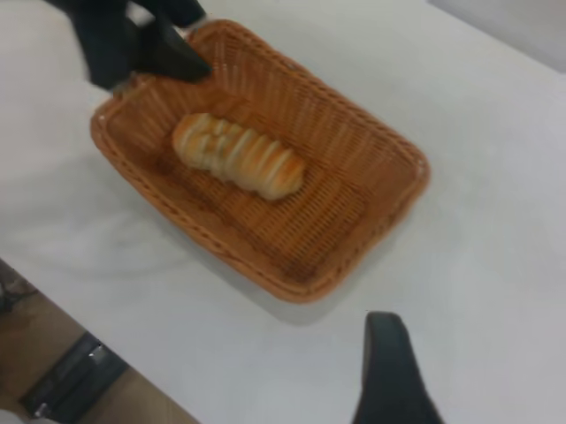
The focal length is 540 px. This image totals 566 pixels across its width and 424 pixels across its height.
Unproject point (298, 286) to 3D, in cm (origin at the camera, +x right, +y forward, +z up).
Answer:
(1.7, 46.8, -6.2)

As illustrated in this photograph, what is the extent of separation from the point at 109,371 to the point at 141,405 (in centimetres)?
11.5

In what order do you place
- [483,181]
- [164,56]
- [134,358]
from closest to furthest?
[164,56] → [134,358] → [483,181]

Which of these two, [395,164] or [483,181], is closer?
[395,164]

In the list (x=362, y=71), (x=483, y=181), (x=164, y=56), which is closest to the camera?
(x=164, y=56)

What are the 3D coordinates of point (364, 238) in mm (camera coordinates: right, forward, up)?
(77, 481, -20)

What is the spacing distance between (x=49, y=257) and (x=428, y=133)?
17.50 inches

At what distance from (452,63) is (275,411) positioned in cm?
46.4

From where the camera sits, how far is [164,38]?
0.467 metres

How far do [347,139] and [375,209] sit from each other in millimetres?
80

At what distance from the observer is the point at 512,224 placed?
58.7cm

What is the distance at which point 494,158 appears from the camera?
62.0 centimetres

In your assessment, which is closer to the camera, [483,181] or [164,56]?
[164,56]

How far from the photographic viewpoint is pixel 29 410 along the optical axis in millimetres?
1284

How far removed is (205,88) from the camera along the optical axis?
61.8 centimetres

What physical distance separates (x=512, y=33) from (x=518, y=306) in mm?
357

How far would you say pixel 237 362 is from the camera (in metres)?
0.527

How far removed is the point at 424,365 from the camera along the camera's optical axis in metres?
0.527

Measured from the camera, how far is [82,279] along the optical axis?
22.08 inches

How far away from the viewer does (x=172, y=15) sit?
1.579ft

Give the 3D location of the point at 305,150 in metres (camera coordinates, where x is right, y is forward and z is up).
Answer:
(0.030, 0.606, 0.074)

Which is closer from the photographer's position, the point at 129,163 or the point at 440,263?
the point at 129,163

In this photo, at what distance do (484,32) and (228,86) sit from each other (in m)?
0.337
